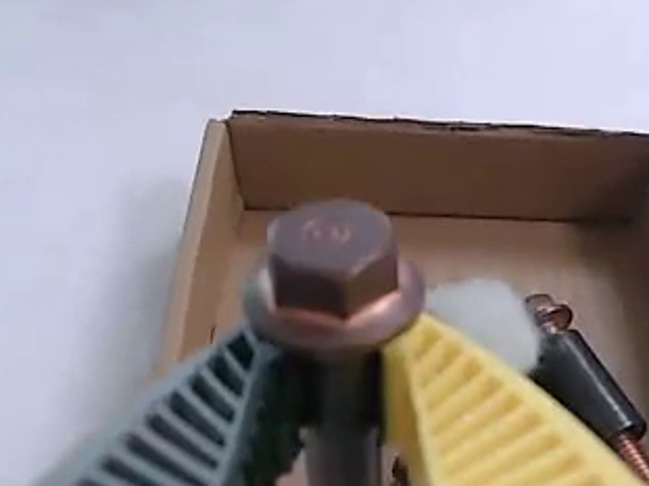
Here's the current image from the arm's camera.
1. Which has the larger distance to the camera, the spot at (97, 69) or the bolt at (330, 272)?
The spot at (97, 69).
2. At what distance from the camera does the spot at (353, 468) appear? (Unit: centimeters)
~13.7 cm.
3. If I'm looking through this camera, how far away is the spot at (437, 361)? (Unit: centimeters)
~11.5 cm.
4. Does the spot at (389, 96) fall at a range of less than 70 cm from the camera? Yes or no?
Yes.
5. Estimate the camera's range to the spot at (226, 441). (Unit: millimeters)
~103 mm.
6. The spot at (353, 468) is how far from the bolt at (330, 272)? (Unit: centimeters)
~3.5 cm.
